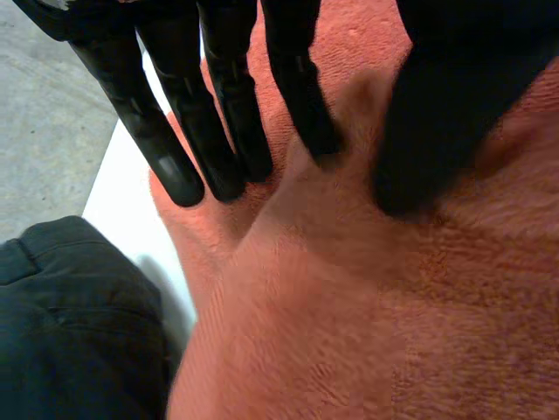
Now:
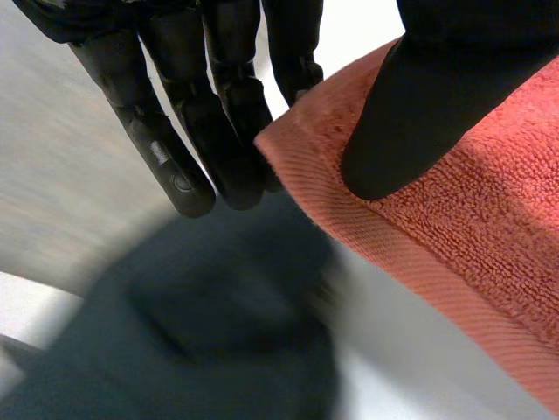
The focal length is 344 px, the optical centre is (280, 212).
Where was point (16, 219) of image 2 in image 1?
out of view
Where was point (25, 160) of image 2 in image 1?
out of view
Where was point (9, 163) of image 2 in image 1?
out of view
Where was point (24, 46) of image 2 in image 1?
out of view
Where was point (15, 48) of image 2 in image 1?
out of view
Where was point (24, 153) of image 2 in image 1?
out of view
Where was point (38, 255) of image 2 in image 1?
out of view
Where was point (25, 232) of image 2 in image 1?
out of view
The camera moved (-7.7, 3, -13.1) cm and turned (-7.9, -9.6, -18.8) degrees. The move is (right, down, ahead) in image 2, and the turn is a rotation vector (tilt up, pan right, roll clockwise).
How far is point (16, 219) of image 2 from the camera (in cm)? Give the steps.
Match in image 1: out of view, so can't triangulate
Estimated depth ≈ 52.2 cm
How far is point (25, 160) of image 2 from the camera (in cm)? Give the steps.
Match in image 1: out of view, so can't triangulate
Estimated depth ≈ 50.3 cm
